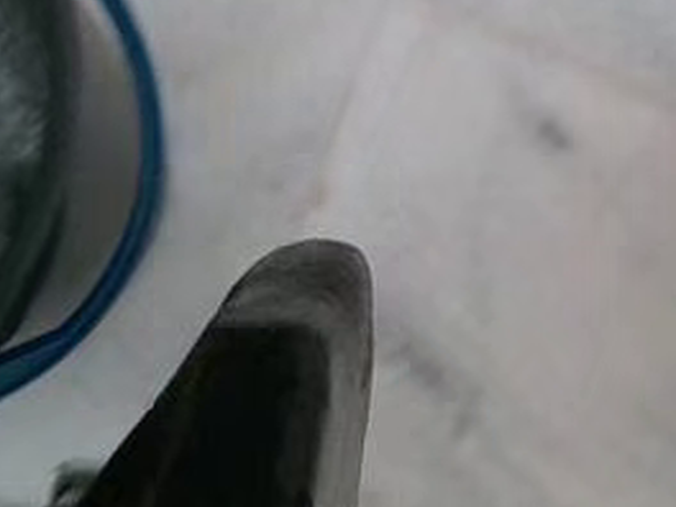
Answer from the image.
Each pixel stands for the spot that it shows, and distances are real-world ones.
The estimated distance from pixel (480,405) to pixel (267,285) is 60 centimeters.
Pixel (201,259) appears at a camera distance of 68 centimeters.
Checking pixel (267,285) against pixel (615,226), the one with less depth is pixel (267,285).
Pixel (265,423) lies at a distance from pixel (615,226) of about 63 centimeters.
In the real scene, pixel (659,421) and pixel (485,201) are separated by 18 centimeters, point to point.
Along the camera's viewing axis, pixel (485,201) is 67 centimeters out.
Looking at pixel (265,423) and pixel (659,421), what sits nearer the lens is pixel (265,423).
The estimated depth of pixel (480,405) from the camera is 67 centimeters.
